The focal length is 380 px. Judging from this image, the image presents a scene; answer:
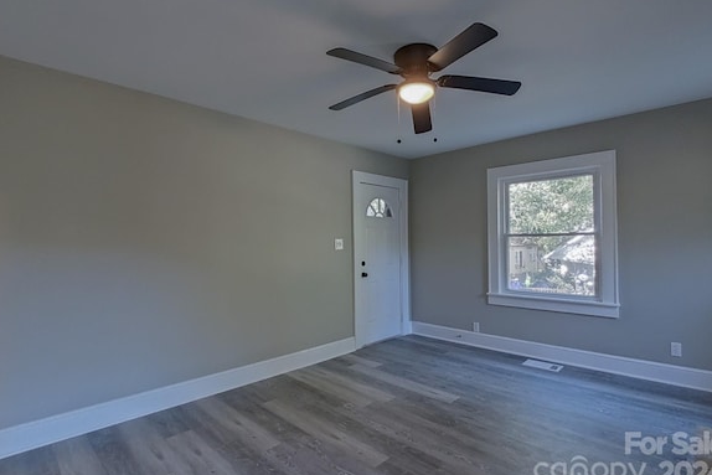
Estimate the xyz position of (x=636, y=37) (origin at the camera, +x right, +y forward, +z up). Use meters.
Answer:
(1.68, 2.29, 1.19)

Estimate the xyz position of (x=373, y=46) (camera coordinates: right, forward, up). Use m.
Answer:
(0.11, 2.36, 1.18)

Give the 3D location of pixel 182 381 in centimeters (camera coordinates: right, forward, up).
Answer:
(-146, 321, -121)

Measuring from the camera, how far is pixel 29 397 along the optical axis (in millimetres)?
2503

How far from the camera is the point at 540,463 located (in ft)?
7.46

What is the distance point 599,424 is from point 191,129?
3933mm

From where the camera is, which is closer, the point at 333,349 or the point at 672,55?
the point at 672,55

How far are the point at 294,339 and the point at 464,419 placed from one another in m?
1.93

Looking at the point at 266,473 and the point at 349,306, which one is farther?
the point at 349,306

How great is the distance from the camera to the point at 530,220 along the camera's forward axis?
4384mm

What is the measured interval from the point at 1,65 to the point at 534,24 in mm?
3260

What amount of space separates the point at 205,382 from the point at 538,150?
4137 mm

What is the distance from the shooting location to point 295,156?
13.5 ft

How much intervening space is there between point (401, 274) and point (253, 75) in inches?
134

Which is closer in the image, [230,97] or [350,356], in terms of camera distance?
[230,97]

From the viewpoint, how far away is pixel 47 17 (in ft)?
6.68

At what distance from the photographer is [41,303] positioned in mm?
2560

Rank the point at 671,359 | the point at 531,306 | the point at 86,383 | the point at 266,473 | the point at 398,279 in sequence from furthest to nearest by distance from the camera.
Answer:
the point at 398,279 > the point at 531,306 > the point at 671,359 > the point at 86,383 > the point at 266,473

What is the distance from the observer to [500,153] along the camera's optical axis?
4565 millimetres

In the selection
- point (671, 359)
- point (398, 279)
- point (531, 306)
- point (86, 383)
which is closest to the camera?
point (86, 383)

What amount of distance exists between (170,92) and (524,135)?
3.63 m

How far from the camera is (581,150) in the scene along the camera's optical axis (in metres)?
3.95

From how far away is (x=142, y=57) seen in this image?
2.47 m
